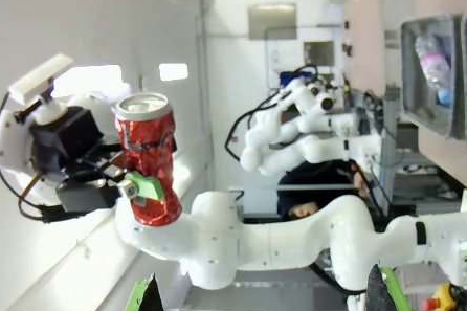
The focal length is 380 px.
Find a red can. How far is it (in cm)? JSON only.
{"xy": [145, 116], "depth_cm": 31.8}
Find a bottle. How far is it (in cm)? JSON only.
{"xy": [436, 67], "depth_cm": 68.2}
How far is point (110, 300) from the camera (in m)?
2.792
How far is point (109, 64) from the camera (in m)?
2.860
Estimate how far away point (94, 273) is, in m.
2.572
